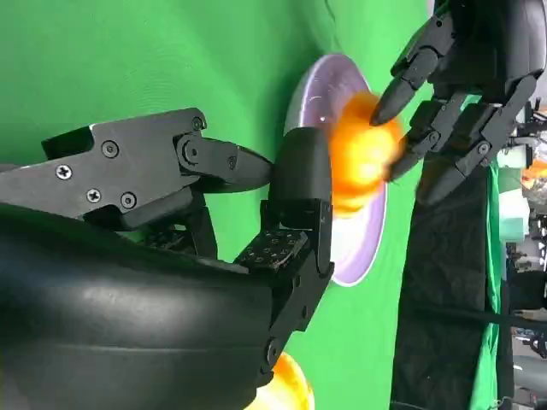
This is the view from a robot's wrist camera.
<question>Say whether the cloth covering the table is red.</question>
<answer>No, the cloth is green.</answer>
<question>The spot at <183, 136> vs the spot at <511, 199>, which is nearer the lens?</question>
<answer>the spot at <183, 136></answer>
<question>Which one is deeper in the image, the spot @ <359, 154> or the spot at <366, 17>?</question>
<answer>the spot at <366, 17></answer>
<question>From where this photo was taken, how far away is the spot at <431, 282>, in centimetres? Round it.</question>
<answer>103 cm</answer>
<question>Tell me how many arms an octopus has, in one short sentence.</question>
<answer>An octopus has eight arms.</answer>
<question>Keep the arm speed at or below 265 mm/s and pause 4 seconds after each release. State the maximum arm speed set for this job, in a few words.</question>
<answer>265 mm/s</answer>
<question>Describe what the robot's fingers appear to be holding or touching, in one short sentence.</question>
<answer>They appear to be touching a blurry, rounded orange object.</answer>
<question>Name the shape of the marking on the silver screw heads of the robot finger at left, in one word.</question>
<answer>Cross</answer>
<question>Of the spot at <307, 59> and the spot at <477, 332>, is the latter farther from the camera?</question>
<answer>yes</answer>
